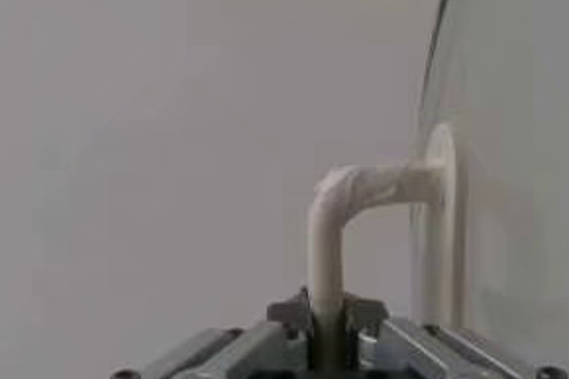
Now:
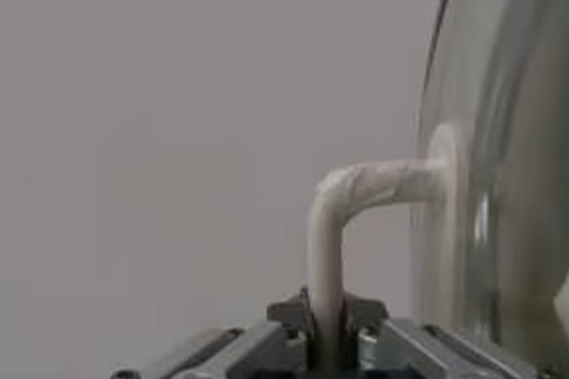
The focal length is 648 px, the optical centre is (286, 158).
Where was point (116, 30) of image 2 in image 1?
out of view
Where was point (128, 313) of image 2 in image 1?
out of view
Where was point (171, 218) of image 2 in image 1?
out of view
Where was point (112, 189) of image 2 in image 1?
out of view
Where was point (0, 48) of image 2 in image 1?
out of view
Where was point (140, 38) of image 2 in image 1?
out of view
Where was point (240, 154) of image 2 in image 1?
out of view
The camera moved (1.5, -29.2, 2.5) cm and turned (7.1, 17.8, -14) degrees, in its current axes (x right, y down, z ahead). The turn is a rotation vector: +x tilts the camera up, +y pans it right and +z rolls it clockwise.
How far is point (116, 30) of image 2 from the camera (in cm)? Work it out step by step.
In image 1: out of view, so can't triangulate
Depth ≈ 52.6 cm
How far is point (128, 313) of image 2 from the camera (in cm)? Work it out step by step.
In image 1: out of view, so can't triangulate
Depth ≈ 49.3 cm
